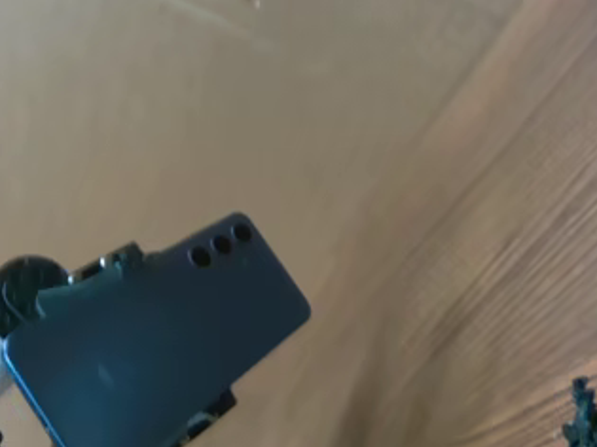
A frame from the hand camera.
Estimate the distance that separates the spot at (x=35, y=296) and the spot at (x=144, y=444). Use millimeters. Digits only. 191
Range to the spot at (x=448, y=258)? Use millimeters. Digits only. 508
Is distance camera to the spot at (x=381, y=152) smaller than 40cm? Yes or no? no
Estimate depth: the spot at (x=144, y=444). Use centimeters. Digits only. 26
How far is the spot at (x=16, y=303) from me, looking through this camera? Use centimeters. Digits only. 41
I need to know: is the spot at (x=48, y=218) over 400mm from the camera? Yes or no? yes
